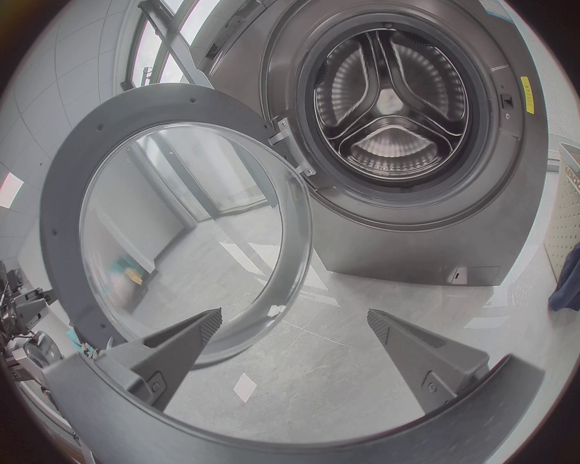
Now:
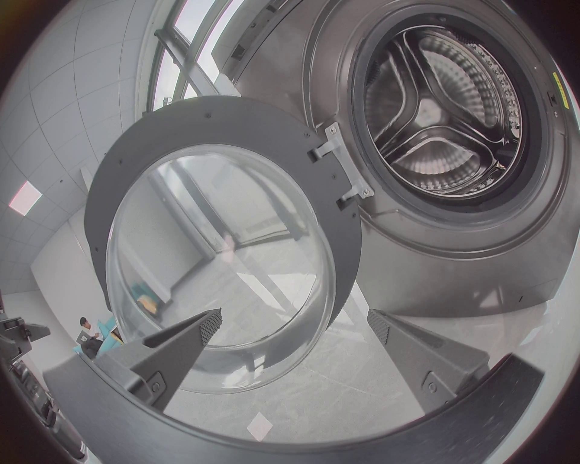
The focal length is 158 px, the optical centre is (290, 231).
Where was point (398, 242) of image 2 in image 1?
[339, 212]
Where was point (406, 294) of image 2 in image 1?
[352, 256]
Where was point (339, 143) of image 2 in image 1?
[288, 134]
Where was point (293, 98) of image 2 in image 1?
[258, 95]
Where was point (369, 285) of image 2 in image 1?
[323, 247]
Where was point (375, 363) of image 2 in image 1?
[328, 313]
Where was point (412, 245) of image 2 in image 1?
[350, 216]
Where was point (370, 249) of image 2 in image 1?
[319, 217]
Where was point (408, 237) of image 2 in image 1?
[347, 209]
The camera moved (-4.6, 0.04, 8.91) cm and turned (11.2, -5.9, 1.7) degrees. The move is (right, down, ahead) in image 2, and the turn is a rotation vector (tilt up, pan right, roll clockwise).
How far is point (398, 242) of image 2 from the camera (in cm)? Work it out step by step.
Match in image 1: (339, 212)
Lens distortion: too large to triangulate
Depth by eye ≈ 24.7 cm
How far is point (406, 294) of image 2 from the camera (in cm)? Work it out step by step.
Match in image 1: (352, 256)
Lens distortion: too large to triangulate
Depth by eye ≈ 30.3 cm
